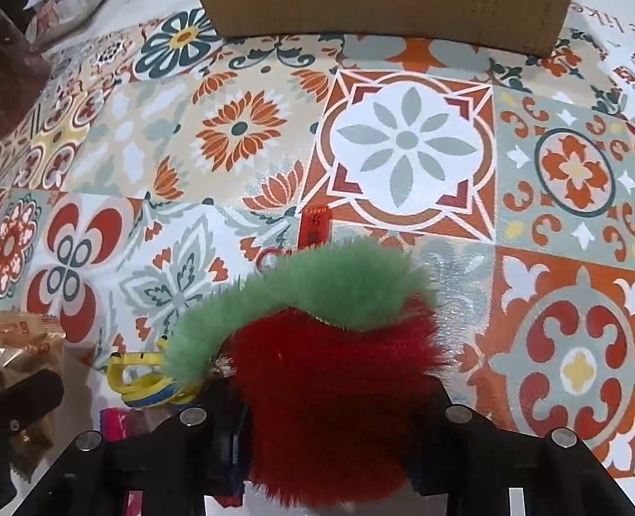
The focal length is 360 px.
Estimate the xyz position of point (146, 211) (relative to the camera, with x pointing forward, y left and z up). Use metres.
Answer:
(0.187, 0.096, 0.026)

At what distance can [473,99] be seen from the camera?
17.2 centimetres

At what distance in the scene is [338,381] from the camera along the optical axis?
3.44 inches

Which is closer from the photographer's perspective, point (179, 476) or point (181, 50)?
point (179, 476)

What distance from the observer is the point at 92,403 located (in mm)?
155

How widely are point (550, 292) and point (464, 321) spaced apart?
4.2 centimetres

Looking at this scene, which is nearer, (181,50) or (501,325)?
(501,325)

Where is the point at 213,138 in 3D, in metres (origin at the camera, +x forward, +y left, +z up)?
(0.194, 0.060, 0.068)

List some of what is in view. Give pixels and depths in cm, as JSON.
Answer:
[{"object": "furry red-and-green toy", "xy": [317, 348], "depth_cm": 9.1}, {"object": "brown biscuit packet", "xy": [18, 348], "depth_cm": 11.9}]

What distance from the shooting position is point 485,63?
180 millimetres

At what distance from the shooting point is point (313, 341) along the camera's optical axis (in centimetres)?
9.2

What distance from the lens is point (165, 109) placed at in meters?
0.213

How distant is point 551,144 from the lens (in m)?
0.155

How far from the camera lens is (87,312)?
17.4 centimetres

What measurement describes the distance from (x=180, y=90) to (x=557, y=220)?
0.239 metres

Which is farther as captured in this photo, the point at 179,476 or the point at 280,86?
the point at 280,86

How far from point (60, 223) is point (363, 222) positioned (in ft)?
0.653

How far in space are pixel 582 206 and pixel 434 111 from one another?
9.1 cm
